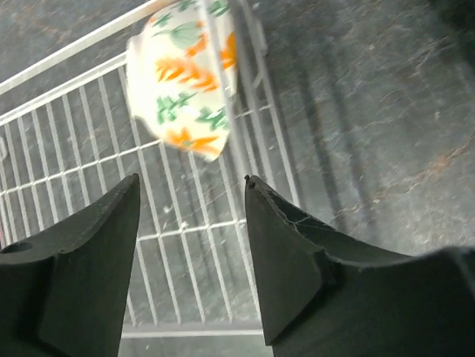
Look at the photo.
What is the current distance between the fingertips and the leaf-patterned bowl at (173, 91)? 7.1 centimeters
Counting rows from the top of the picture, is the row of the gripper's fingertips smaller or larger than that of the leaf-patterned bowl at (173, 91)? larger
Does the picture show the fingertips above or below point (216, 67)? below
